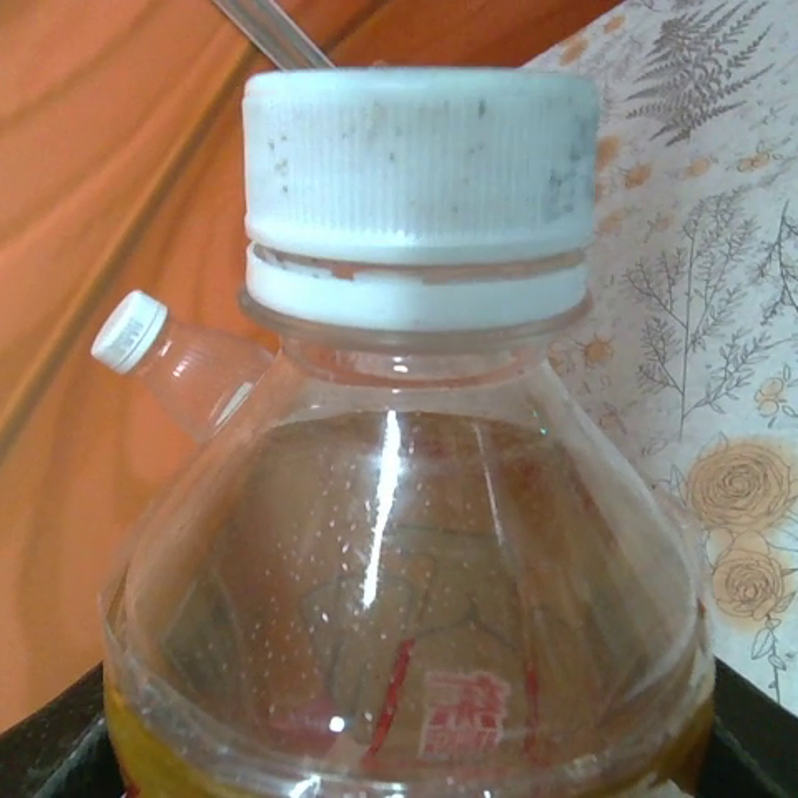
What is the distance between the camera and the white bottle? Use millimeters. Roughly 325mm.
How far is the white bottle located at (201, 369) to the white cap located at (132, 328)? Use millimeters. approx 39mm
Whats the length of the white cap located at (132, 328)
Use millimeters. Somewhere around 38mm.
